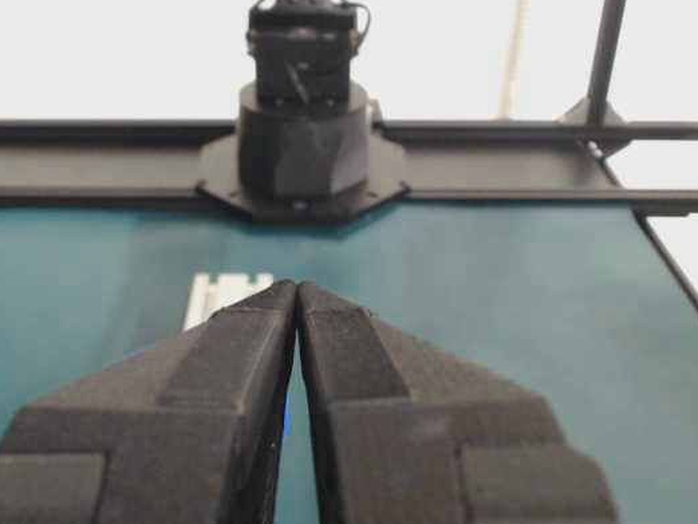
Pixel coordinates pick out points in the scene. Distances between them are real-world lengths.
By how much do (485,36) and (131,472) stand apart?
1.03 meters

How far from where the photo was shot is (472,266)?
75.1 cm

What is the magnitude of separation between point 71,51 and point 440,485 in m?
1.06

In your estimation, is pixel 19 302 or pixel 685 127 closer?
pixel 19 302

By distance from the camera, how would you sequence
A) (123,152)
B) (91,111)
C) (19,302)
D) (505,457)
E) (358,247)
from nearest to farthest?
(505,457) → (19,302) → (358,247) → (123,152) → (91,111)

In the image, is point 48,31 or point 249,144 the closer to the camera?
point 249,144

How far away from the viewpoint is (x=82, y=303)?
26.87 inches

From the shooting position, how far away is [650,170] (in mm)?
977

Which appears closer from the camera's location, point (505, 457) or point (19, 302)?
point (505, 457)

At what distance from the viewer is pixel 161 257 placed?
74.8 cm

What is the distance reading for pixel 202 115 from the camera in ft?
3.47

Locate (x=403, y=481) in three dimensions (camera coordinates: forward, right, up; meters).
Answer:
(0.084, 0.005, -0.022)

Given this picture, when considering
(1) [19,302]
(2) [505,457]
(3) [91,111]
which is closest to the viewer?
(2) [505,457]

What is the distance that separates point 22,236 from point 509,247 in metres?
0.45

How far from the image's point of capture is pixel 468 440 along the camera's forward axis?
0.290ft

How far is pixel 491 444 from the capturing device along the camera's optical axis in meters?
0.09

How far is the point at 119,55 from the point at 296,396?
622 millimetres

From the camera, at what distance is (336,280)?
2.370 feet

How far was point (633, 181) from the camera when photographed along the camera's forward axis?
3.105 ft

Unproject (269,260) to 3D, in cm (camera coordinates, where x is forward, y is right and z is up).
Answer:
(74.8, -6.9, 0.1)

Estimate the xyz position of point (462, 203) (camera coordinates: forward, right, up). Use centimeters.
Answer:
(85.2, 11.3, 5.9)

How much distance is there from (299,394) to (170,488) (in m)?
0.52

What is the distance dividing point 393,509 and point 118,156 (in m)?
0.89
